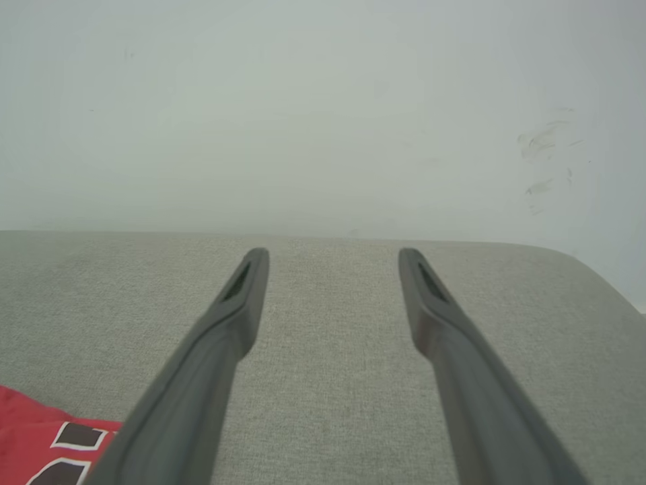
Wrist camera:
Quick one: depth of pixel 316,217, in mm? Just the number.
673
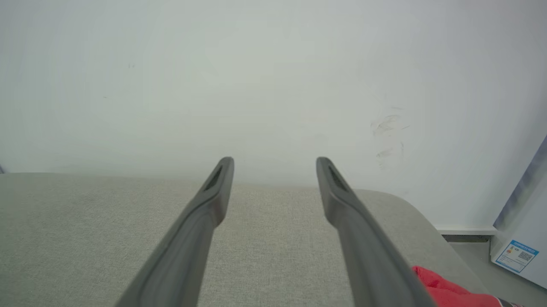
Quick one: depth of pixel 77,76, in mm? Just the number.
586
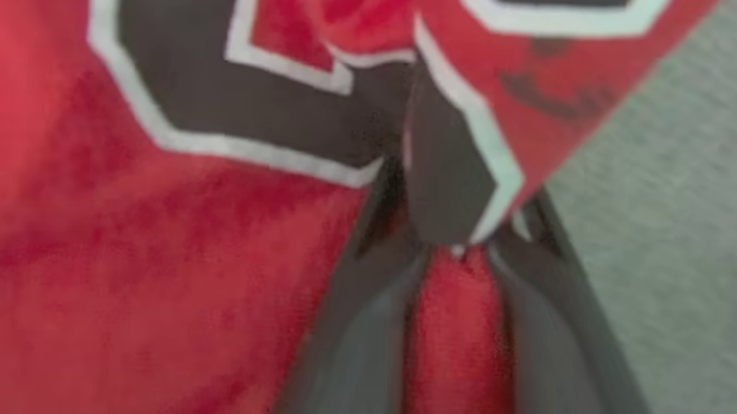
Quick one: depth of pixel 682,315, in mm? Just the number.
132
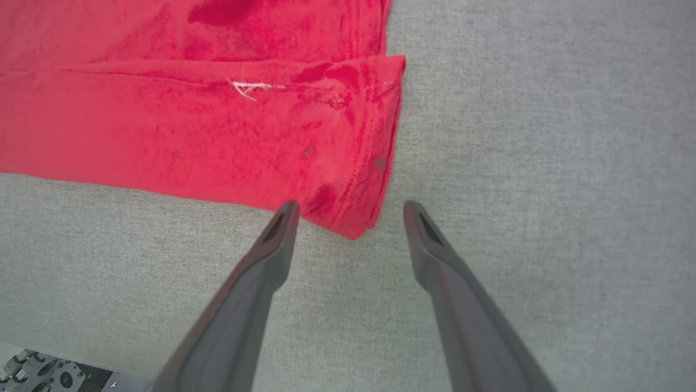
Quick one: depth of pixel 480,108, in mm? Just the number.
138
